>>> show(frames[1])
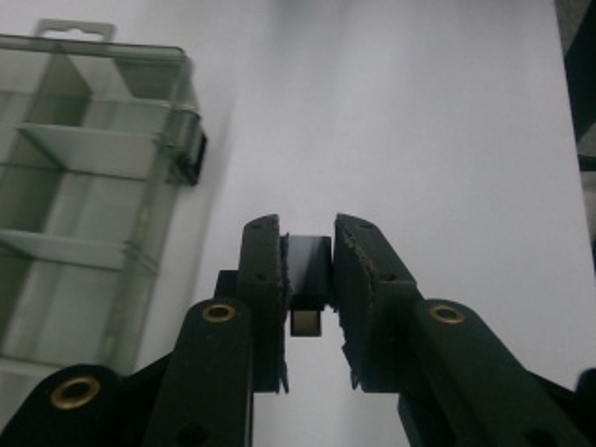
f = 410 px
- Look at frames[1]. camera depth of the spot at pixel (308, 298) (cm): 8.9
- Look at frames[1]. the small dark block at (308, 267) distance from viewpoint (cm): 9.2
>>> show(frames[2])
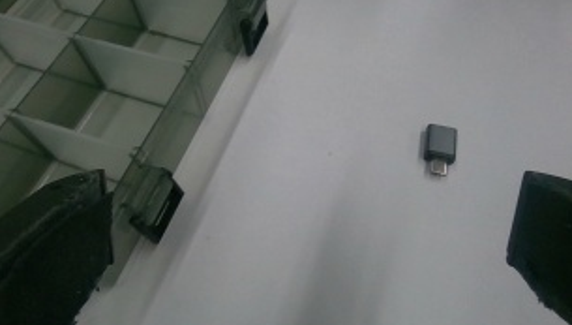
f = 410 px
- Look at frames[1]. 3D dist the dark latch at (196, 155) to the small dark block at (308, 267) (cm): 12.0
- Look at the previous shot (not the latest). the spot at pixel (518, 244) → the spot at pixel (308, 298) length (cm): 15.2
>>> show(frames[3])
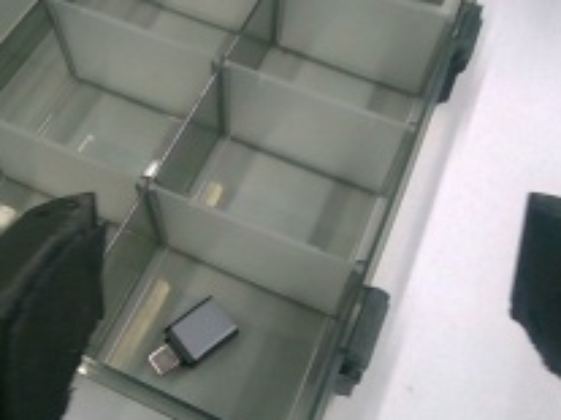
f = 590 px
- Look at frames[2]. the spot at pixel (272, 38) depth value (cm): 24.8
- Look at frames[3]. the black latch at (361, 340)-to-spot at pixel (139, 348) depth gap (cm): 2.5
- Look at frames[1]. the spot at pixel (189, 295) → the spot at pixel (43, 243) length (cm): 6.5
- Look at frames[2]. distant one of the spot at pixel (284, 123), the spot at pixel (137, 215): spot at pixel (284, 123)
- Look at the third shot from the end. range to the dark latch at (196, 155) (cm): 19.2
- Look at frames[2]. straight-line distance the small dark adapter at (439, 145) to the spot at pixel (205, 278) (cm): 12.9
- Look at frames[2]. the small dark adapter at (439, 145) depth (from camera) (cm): 20.3
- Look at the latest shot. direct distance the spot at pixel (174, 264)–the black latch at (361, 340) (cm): 6.9
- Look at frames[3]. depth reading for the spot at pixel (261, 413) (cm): 17.7
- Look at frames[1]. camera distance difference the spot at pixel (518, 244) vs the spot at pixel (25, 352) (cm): 2.7
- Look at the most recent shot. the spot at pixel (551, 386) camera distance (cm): 19.0
